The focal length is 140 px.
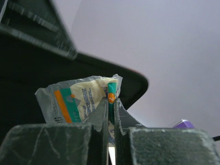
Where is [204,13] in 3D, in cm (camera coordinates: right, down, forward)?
(34.8, -27.1, 50.6)

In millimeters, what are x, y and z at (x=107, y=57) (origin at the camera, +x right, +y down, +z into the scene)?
(-26, -143, 709)

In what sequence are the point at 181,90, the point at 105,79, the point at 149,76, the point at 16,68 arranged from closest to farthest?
the point at 105,79 < the point at 16,68 < the point at 181,90 < the point at 149,76

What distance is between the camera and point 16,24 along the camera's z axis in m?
0.133

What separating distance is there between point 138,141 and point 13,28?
0.160m

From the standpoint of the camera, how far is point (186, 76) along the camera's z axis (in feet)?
1.857

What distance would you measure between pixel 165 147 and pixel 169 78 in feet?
2.020

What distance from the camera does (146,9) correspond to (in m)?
0.592

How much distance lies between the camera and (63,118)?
0.175 metres

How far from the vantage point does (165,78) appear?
0.603 meters

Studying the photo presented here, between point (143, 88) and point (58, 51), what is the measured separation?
15.6 cm

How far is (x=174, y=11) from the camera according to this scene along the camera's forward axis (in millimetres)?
548

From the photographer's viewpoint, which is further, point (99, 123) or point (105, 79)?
point (105, 79)

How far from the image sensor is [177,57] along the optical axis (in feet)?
1.869

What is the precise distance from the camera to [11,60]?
0.164 meters

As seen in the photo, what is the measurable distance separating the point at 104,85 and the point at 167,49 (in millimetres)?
524
